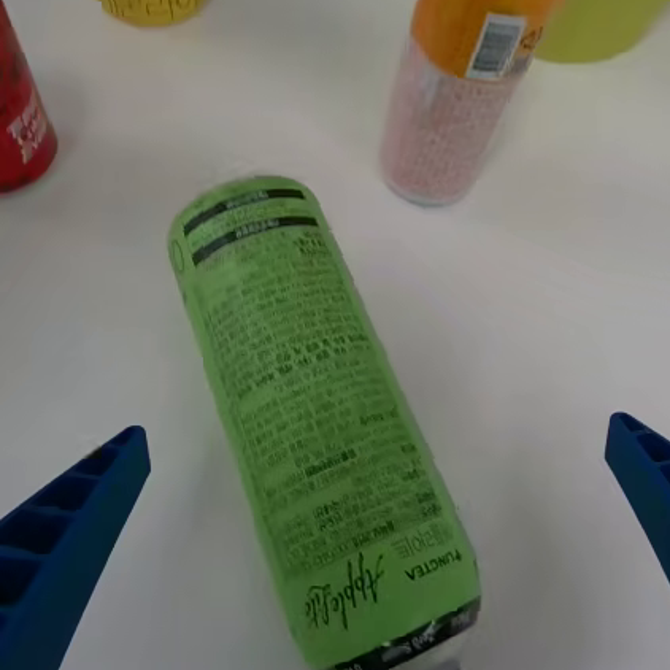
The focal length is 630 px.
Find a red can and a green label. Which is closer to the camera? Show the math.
Red can: at (27, 145), depth ~ 26.5 cm
Green label: at (356, 529), depth ~ 17.8 cm
Comparison: 17.8 < 26.5
Answer: green label
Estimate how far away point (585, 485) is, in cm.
26.1
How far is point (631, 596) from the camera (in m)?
0.242
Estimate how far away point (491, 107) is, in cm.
25.8
